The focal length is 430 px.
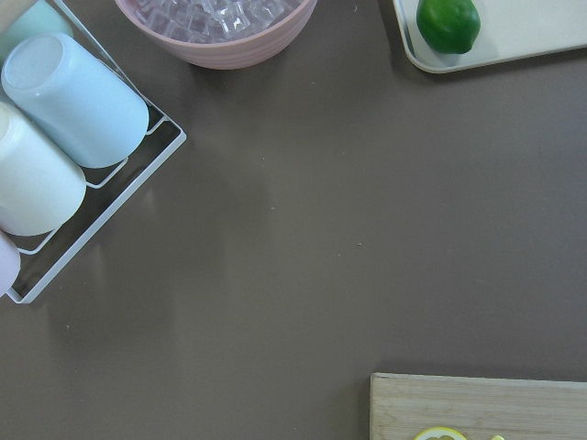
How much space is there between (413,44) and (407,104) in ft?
0.216

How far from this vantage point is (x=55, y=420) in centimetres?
39.1

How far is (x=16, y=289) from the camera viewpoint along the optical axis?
0.416 m

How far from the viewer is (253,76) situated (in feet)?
1.475

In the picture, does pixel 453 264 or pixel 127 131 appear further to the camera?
pixel 453 264

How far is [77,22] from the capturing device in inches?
12.66

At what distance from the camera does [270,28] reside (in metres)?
0.354

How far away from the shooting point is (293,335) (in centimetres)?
39.4

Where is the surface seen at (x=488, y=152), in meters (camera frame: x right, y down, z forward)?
(0.190, -0.068, 0.417)

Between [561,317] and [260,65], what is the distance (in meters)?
0.381

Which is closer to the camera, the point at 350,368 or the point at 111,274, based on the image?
the point at 350,368

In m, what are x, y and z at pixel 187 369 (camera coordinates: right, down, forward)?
(-0.098, 0.136, 0.393)

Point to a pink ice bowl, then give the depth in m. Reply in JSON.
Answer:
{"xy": [215, 27], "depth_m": 0.387}

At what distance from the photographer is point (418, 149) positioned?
0.422 meters

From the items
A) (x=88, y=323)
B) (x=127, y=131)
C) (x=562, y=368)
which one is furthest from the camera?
(x=88, y=323)

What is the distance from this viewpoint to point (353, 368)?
385 mm

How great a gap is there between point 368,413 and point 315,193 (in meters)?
0.206

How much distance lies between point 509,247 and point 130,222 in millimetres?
366
